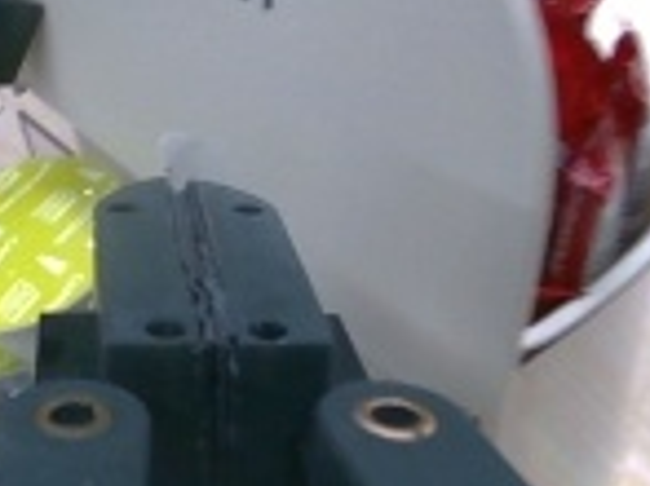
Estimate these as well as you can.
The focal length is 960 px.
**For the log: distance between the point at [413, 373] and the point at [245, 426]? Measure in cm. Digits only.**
8.4

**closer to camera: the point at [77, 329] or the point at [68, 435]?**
point at [68, 435]

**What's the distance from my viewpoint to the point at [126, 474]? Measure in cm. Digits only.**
6.4

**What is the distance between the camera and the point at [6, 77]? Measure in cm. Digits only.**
22.1

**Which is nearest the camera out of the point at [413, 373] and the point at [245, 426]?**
point at [245, 426]

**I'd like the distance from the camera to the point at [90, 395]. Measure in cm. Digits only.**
7.2

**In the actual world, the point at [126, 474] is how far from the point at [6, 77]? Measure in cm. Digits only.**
17.8

